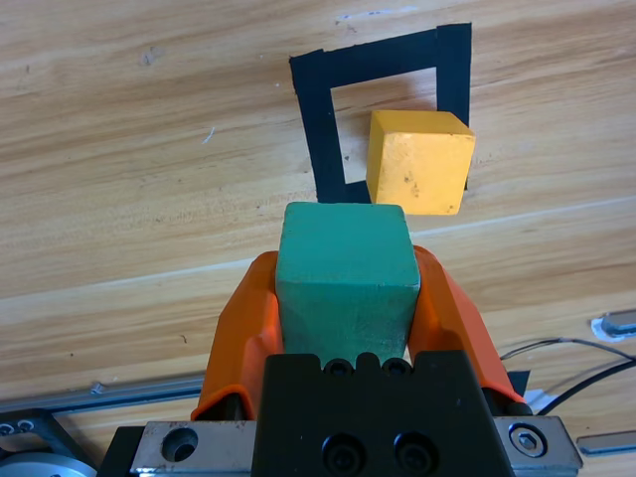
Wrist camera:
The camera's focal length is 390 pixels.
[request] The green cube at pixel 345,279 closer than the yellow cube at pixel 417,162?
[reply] Yes
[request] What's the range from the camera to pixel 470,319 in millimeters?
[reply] 100 mm
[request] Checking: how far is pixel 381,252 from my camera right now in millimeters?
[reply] 117 mm
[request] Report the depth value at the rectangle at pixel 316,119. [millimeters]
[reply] 240 mm
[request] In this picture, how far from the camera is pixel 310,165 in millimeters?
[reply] 256 mm
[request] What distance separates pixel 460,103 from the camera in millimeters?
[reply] 237 mm
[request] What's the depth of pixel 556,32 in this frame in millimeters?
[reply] 217 mm
